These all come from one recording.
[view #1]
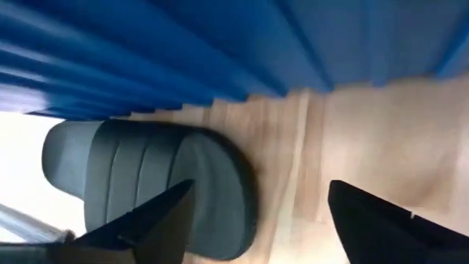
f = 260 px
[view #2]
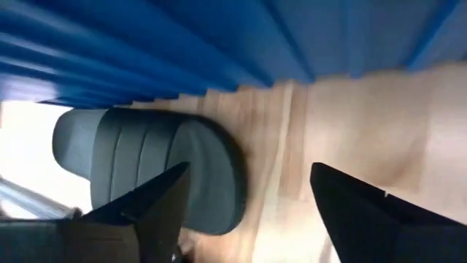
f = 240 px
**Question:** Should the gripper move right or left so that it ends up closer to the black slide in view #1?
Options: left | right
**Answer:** left

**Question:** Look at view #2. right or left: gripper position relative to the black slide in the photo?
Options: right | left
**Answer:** right

